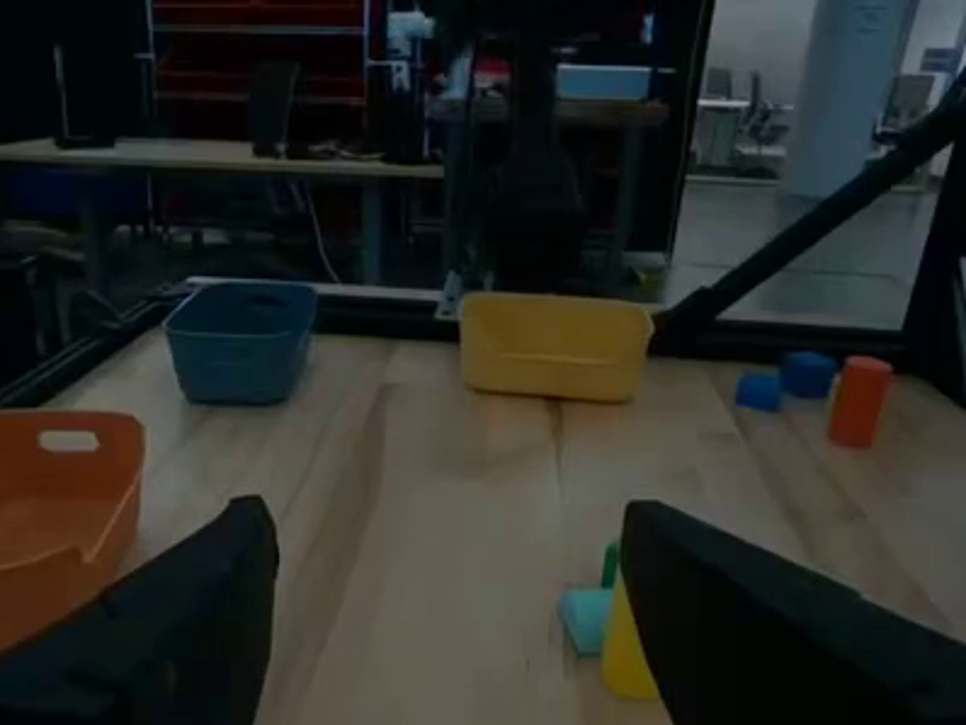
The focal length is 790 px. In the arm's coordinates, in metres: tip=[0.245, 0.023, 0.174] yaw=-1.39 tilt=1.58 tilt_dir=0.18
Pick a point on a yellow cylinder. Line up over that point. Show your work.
Yellow cylinder: pixel (624, 672)
Going straight down, the gripper lands: below the image
Gap right in the image ~ 0.091 m
Gap up in the image ~ 0.172 m
Image right, in the arm's axes = (cos(yaw), sin(yaw)) = (cos(-1.39), sin(-1.39)) = (0.180, -0.984)
Image up, in the arm's axes = (-sin(yaw), cos(yaw)) = (0.984, 0.180)
Move = gap right * image right + gap up * image up = 0.091 * (0.180, -0.984) + 0.172 * (0.984, 0.180) = (0.186, -0.059) m
Goal = tip + move = (0.245, 0.023) + (0.186, -0.059) = (0.431, -0.036) m
Distance to move = sqrt(0.186**2 + (-0.059)**2) = 0.195 m
Already lined up (within 0.02 m)? 0.195 >= 0.02, so no
